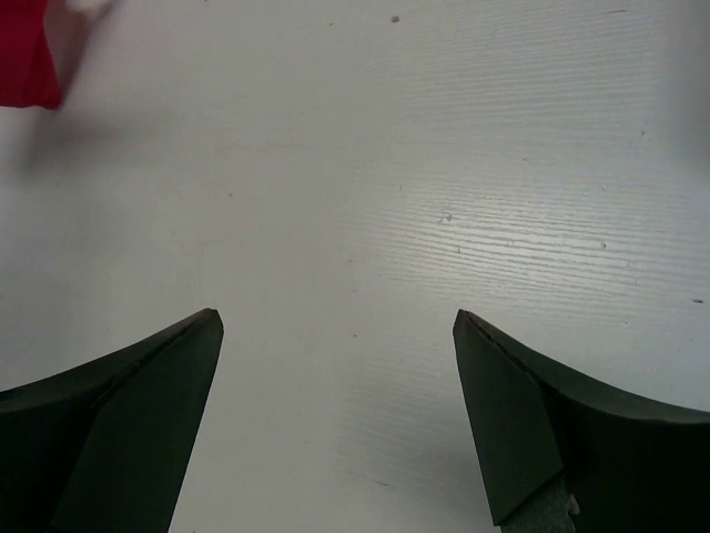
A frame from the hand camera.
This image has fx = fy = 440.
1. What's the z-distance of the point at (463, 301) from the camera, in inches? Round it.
11 in
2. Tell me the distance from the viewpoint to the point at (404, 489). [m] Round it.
0.27 m
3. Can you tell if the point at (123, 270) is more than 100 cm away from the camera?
no
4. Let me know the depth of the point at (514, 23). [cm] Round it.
28 cm
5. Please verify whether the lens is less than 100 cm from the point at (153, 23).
yes
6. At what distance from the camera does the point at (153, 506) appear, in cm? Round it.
10 cm
